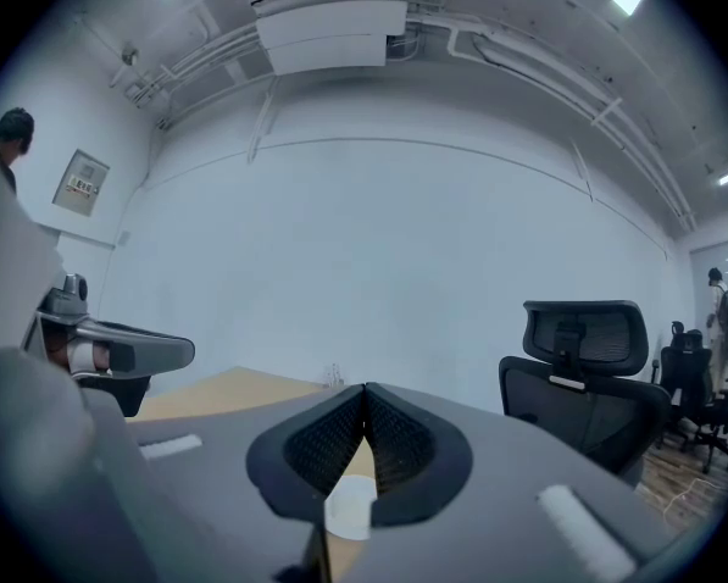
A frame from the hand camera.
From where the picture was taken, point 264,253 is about 90.1 cm away.
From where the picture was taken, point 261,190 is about 94.3 cm away.
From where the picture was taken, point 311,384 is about 78.7 cm away.
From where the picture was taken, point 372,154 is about 91.4 cm away.
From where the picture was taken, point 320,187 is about 91.4 cm away.
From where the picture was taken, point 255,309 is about 87.3 cm away.
